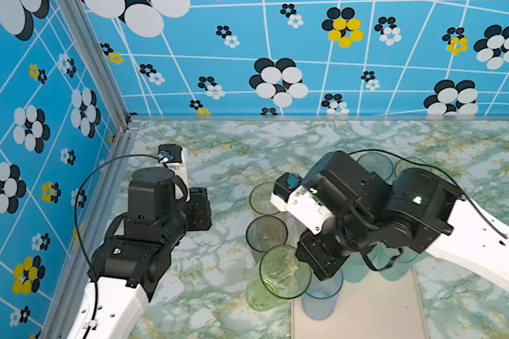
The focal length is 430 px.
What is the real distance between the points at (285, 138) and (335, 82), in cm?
21.1
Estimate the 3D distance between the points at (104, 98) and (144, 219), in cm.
73.9
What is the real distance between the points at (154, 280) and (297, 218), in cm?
20.2
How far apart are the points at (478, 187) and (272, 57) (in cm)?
62.8
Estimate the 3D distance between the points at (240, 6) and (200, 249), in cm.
58.0
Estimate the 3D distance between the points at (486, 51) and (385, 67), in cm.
25.8
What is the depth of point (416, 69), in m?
1.15
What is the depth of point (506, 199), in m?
1.05
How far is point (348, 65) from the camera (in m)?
1.14
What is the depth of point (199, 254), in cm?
96.3
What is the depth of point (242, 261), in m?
0.95
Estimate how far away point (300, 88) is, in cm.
120.5
